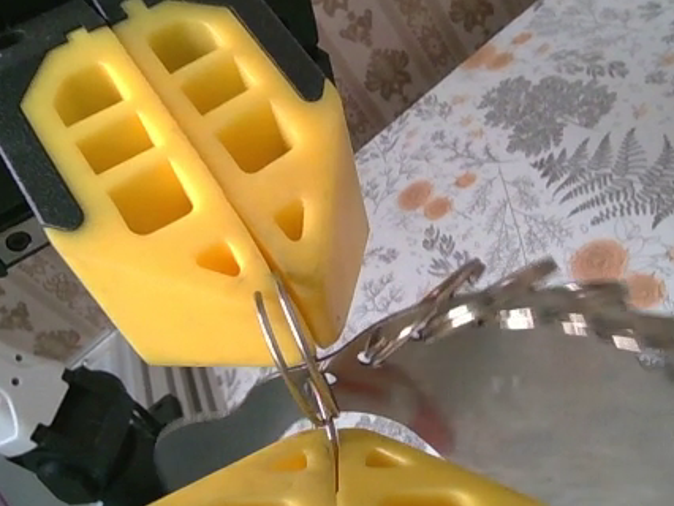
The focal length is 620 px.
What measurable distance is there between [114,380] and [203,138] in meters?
0.46

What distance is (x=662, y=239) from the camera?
0.44 meters

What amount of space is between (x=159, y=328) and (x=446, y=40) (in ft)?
2.58

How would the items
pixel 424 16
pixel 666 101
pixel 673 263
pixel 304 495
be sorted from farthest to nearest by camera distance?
pixel 424 16, pixel 666 101, pixel 673 263, pixel 304 495

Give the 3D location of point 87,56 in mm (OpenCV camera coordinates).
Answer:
(-42, -33, 102)

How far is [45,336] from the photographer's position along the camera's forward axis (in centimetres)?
79.6

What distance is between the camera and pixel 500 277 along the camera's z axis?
1.628 ft

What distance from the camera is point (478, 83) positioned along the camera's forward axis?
695mm

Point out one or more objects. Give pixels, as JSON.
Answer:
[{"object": "keyring", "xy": [304, 343]}]

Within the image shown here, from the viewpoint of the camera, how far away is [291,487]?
74 millimetres

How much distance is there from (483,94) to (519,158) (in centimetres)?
13.4

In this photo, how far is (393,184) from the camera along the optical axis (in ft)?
2.18

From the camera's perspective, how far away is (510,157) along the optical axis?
583 mm

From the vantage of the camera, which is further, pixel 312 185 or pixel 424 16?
pixel 424 16

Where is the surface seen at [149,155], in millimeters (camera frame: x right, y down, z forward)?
(-29, -15, 95)

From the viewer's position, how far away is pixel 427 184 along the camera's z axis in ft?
2.07

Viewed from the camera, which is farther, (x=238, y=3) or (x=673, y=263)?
(x=673, y=263)

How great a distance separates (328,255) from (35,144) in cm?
4.9
